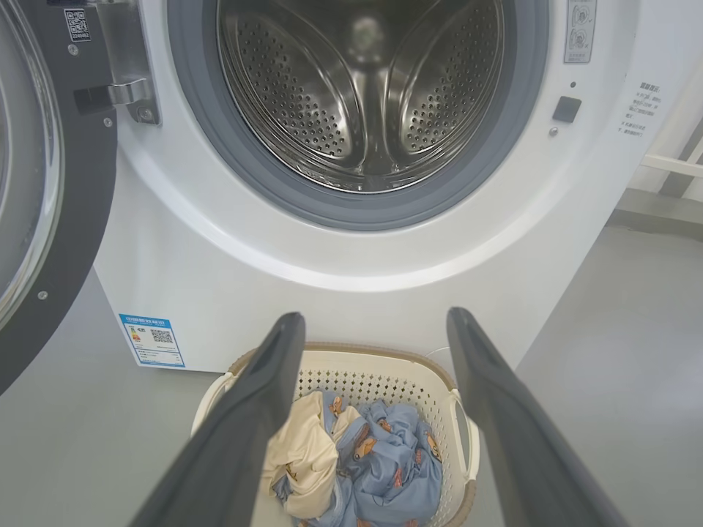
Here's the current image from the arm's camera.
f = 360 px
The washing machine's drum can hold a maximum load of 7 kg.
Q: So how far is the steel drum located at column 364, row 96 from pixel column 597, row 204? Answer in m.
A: 0.405 meters.
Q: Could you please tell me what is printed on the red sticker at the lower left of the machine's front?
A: The sticker at the lower left of the machine's front is blue and white, not red.
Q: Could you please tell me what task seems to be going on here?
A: A gripper seems to be doing laundry, moving clothes between a basket and a washing machine.
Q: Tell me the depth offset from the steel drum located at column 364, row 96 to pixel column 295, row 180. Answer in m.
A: -0.206 meters.
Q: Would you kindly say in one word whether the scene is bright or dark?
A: Bright
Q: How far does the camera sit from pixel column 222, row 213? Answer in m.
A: 0.399 meters.
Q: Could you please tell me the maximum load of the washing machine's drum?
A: The drum's maximum load is 7 kg.
